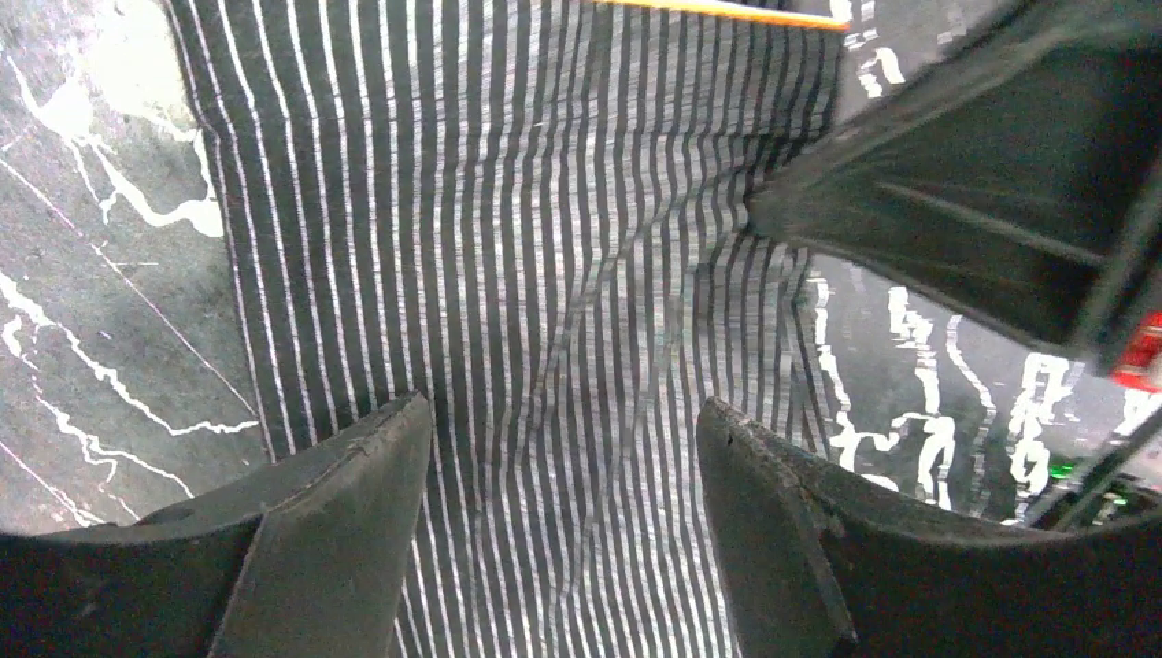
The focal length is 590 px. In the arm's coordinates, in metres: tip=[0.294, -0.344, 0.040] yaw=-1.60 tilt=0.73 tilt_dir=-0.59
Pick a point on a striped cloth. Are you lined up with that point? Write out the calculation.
Striped cloth: at (489, 161)
Spot straight below the gripper: (535, 384)
Gap right in the image: about -0.012 m
Gap up in the image: about 0.059 m
Image right, in the arm's axes = (cos(yaw), sin(yaw)) = (cos(-1.60), sin(-1.60)) = (-0.029, -1.000)
Image up, in the arm's axes = (-sin(yaw), cos(yaw)) = (1.000, -0.029)
Move = gap right * image right + gap up * image up = -0.012 * (-0.029, -1.000) + 0.059 * (1.000, -0.029) = (0.059, 0.010) m
Goal = tip + move = (0.294, -0.344) + (0.059, 0.010) = (0.353, -0.334) m
Distance to move = sqrt(0.059^2 + 0.010^2) = 0.060 m
Lined up (within 0.02 m)? 0.060 >= 0.02, so no
